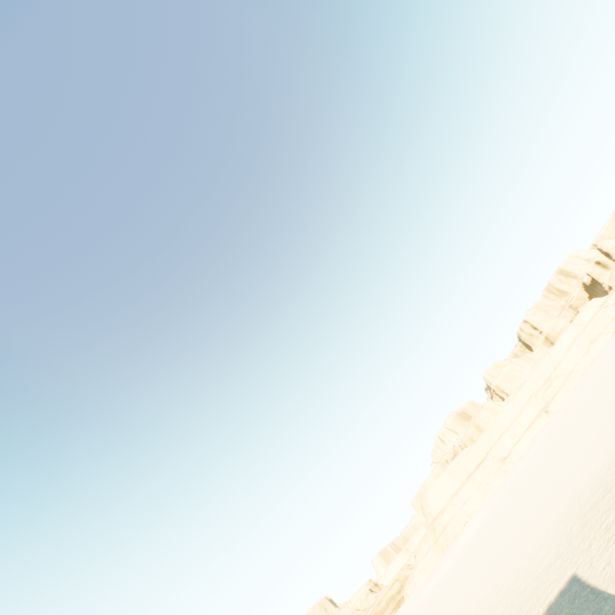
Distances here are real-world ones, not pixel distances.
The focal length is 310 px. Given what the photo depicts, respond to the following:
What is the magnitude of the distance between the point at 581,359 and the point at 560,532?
74319mm

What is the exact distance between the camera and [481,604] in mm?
19688

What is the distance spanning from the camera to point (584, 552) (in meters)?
12.2

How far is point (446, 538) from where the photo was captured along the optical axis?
61.8 metres

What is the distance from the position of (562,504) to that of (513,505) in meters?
20.2

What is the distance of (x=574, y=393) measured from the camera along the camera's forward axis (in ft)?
194

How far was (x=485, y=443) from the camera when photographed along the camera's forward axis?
248 feet

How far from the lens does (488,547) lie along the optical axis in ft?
102

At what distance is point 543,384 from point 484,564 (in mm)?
62213

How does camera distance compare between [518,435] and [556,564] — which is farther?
[518,435]

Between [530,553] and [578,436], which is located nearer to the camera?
[530,553]

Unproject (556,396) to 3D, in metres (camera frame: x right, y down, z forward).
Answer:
(54.23, 19.33, 66.88)

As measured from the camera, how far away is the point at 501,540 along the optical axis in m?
27.9

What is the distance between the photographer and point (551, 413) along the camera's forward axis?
66125 mm

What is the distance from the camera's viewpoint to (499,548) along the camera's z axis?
2648 cm

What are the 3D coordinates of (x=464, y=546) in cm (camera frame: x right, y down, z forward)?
(2452, 3728, 4800)

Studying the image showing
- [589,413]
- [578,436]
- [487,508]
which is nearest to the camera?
[578,436]

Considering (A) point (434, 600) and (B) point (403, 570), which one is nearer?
(A) point (434, 600)

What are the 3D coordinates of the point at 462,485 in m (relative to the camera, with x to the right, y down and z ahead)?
(34.92, 40.11, 69.19)

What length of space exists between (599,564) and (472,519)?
57468 mm

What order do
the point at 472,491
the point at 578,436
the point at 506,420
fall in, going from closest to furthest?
1. the point at 578,436
2. the point at 472,491
3. the point at 506,420

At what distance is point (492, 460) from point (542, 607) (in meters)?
69.4

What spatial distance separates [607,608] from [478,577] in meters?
23.4
